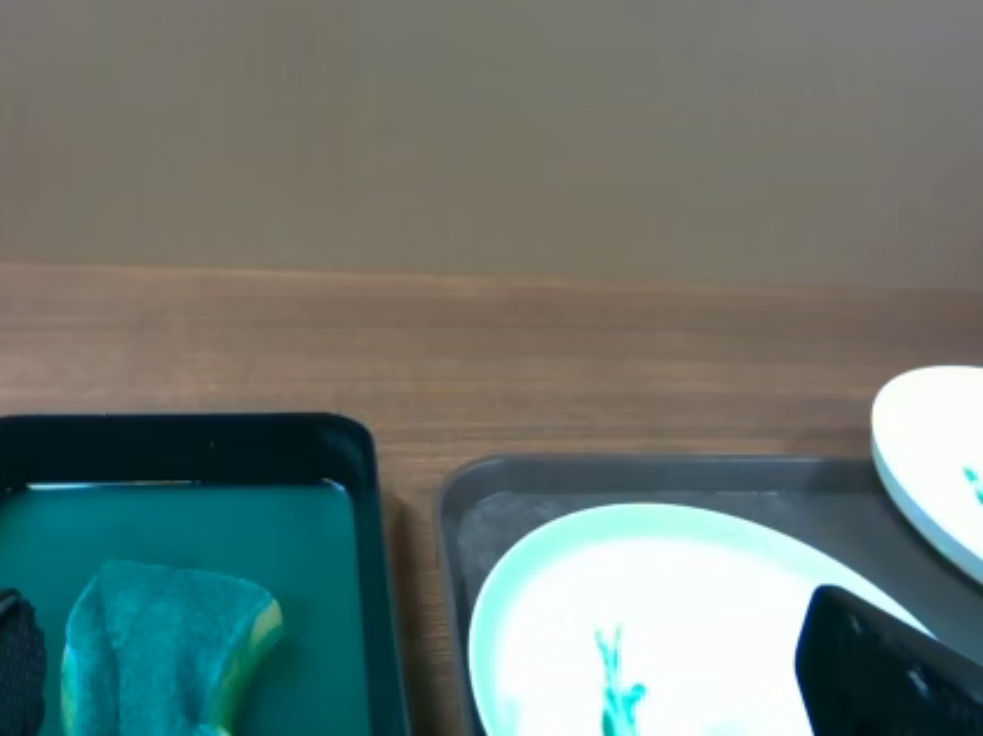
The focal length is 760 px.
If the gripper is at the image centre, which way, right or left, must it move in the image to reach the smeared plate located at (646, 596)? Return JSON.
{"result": "right"}
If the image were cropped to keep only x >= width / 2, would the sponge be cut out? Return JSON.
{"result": "yes"}
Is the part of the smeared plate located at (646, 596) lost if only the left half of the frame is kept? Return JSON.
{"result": "yes"}
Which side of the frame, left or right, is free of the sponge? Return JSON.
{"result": "right"}
